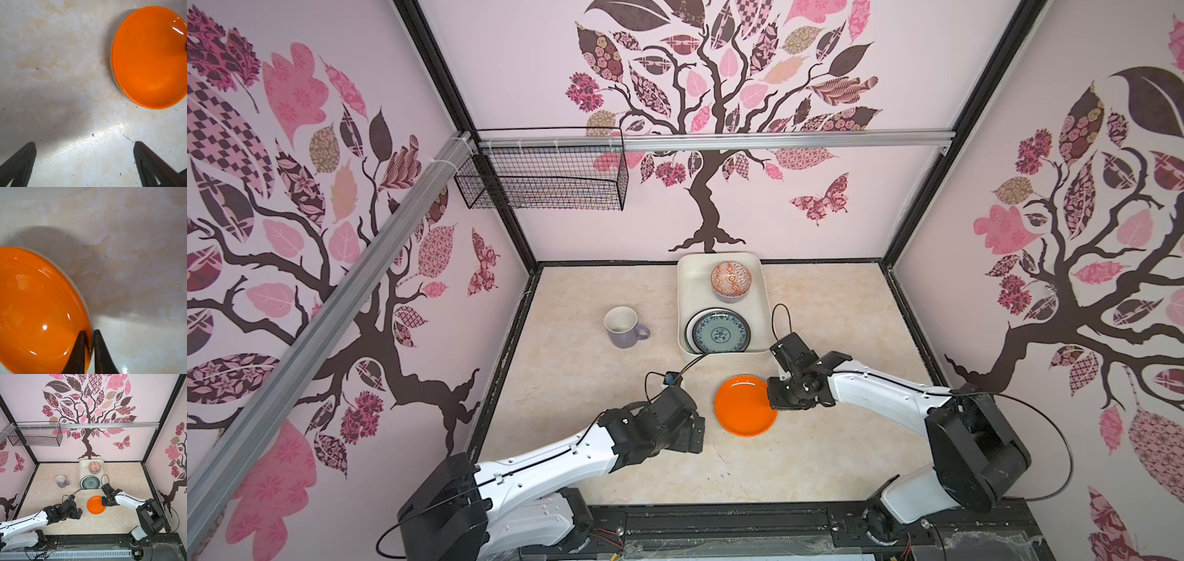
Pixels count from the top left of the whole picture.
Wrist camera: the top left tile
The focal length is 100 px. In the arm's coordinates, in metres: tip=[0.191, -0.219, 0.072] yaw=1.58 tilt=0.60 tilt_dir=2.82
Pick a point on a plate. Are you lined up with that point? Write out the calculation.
Plate: pixel (154, 58)
Where the gripper would land, going straight down: (73, 130)
Offset right in the picture ≈ 0.147 m
Offset up in the picture ≈ 0.112 m
Picture right, in the arm's axes = (cos(yaw), sin(yaw)) = (cos(1.58), sin(1.58)) = (-0.009, 1.000)
Picture up, in the arm's axes = (-sin(yaw), cos(yaw)) = (-1.000, -0.009)
Move = offset right × picture right + offset up × picture up = 0.147 × (-0.009, 1.000) + 0.112 × (-1.000, -0.009) = (-0.113, 0.146) m
Goal = tip + move = (0.191, -0.219) + (-0.113, 0.146) = (0.078, -0.073) m
Length of the move = √((-0.113)² + 0.146²) = 0.185 m
Lined up (within 0.02 m)? 0.185 ≥ 0.02, so no
